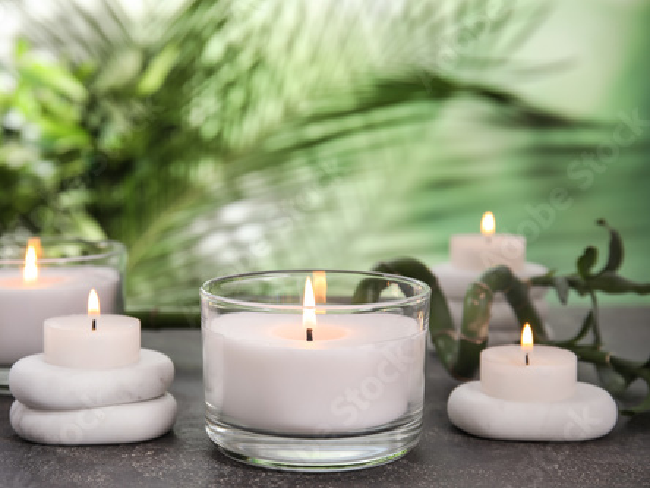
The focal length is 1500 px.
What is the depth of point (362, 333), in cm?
60.5
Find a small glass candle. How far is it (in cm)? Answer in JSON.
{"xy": [315, 367], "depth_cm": 59.0}
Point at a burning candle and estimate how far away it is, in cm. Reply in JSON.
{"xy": [312, 367], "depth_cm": 59.0}
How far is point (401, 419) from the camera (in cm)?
60.8
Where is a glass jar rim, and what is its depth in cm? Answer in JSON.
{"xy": [321, 307], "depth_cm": 58.9}
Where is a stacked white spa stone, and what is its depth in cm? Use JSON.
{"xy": [92, 394], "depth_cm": 62.5}
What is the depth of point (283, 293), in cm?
67.0
